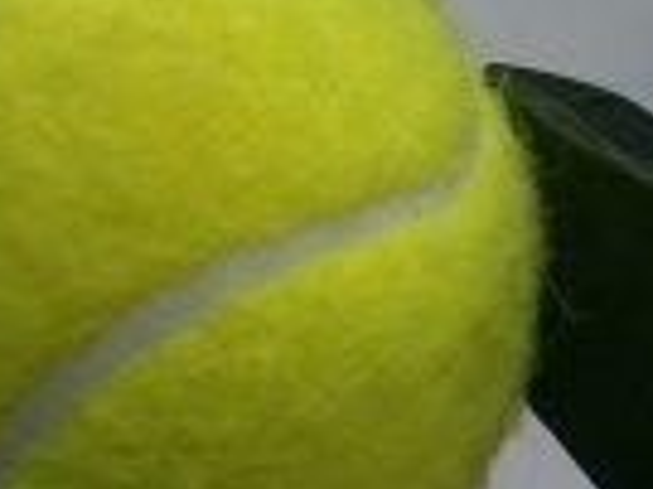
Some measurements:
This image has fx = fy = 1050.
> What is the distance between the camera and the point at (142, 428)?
73 mm, roughly.
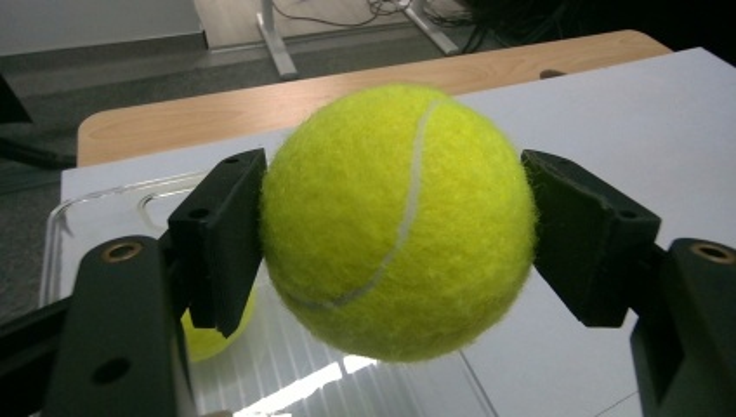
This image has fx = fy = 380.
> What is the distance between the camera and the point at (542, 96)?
428 mm, roughly.
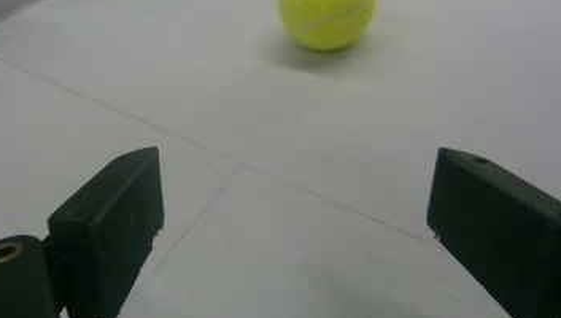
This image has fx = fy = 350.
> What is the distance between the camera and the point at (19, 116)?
240 mm, roughly.
